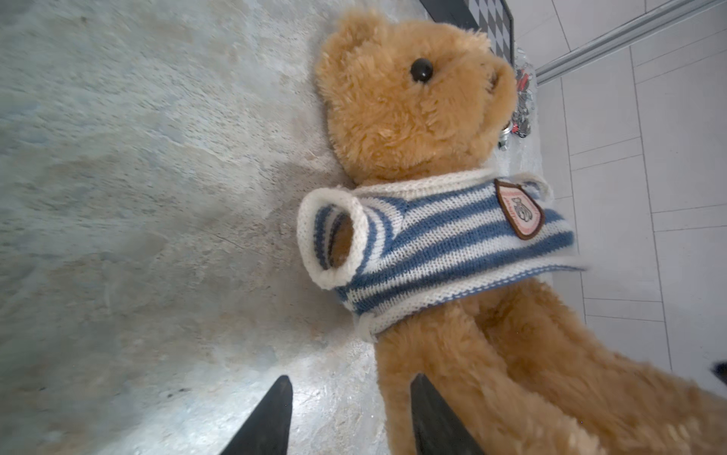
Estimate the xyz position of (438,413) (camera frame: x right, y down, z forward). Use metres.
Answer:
(0.025, 0.045, 0.072)

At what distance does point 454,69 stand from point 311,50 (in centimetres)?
11.0

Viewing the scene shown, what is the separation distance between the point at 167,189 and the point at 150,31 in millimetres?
74

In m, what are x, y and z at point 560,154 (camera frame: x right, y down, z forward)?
(0.552, -0.214, 0.663)

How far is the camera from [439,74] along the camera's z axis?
0.14 metres

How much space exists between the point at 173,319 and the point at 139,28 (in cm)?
13.3

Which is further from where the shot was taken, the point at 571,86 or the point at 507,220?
the point at 571,86

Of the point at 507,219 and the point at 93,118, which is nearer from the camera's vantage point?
the point at 93,118

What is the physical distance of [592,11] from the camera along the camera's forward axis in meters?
0.54

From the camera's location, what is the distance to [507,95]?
0.469 ft

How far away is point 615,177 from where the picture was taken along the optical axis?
23.19 inches

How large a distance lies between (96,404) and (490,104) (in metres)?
0.23

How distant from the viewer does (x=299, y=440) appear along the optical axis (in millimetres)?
159

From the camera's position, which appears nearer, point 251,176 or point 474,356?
point 474,356

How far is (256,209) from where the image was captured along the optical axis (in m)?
0.15

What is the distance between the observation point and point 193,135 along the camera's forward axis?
13.4cm

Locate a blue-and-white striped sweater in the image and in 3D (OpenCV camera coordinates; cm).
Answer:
(453,236), at (5.5, -0.3, 13.6)

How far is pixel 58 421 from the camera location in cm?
9.6
